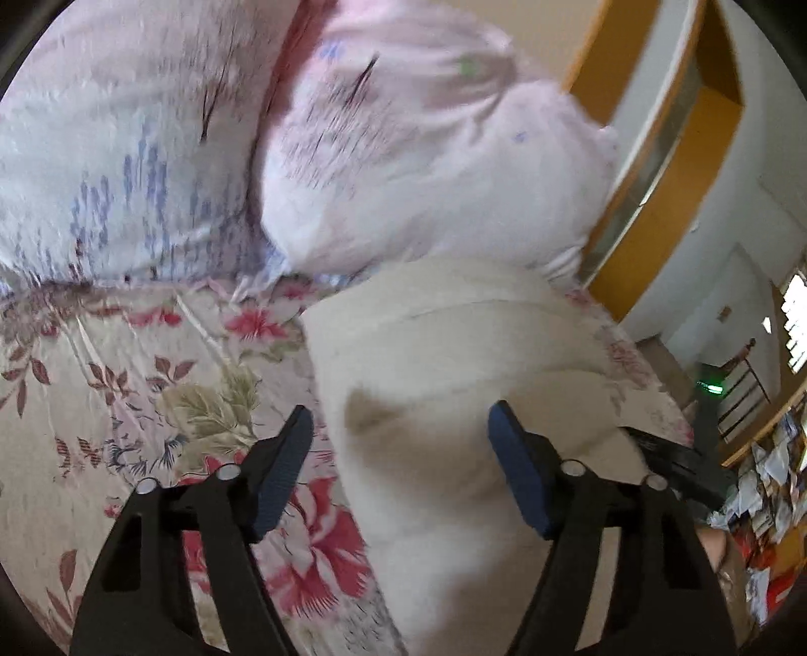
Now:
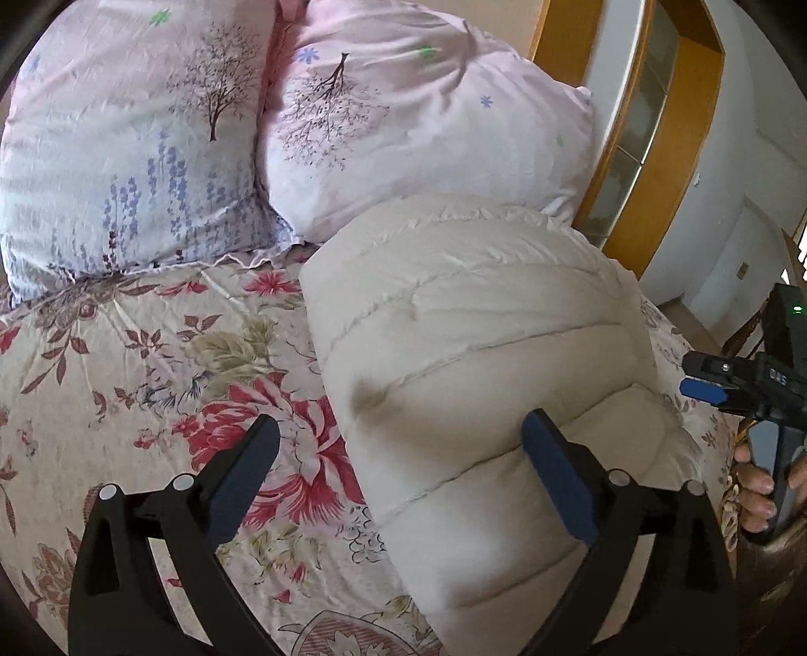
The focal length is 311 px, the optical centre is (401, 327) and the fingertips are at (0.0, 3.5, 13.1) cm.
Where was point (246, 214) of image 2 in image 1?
[234, 233]
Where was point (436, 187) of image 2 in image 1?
[452, 230]
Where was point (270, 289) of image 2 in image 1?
[254, 331]
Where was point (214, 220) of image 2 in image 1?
[195, 238]
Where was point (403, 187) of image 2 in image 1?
[416, 226]
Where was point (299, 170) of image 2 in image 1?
[301, 191]
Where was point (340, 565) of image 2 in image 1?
[335, 653]
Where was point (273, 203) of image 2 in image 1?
[266, 223]
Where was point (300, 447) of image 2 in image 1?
[290, 538]
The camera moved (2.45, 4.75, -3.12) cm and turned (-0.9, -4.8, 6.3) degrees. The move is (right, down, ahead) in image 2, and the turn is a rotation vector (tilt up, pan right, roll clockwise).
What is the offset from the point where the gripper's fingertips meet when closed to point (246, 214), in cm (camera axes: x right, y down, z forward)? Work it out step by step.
Match in image 1: (234, 233)
Lens distortion: too large to triangulate
Estimated depth: about 28.1 cm
Right of the camera: about -16.3 cm
Down from the camera: about -11.8 cm
Offset = (right, down, depth) - fingertips = (-16.3, -11.8, 28.1) - (0.0, 3.5, 13.1) = (-16.3, -15.3, 15.0) cm
Between the fingers? no
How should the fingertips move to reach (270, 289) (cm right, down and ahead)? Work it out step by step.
Match in image 1: (254, 331)
Lens distortion: too large to triangulate
Estimated depth: about 27.3 cm
Right of the camera: about -12.4 cm
Down from the camera: about -3.5 cm
Offset = (right, down, depth) - fingertips = (-12.4, -3.5, 27.3) - (0.0, 3.5, 13.1) = (-12.4, -7.0, 14.2) cm
Between the fingers? no
